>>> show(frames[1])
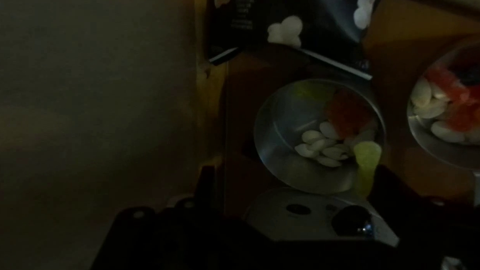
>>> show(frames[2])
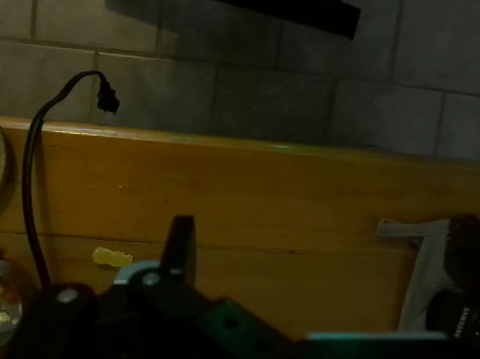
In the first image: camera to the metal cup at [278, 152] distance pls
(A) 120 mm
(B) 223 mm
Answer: B
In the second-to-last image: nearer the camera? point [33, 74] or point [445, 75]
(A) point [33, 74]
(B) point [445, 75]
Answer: A
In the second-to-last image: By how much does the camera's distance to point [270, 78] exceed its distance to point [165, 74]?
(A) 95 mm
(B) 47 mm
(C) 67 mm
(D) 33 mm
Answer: B
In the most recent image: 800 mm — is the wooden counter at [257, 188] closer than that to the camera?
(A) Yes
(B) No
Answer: A
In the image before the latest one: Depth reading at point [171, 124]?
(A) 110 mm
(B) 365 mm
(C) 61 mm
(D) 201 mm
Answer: D
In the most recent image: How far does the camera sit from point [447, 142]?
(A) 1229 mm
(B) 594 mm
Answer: A
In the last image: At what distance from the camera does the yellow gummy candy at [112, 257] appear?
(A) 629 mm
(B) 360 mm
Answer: B
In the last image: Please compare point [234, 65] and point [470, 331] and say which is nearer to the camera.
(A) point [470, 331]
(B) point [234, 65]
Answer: A
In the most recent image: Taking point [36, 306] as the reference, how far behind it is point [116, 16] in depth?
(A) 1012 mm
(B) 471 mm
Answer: A
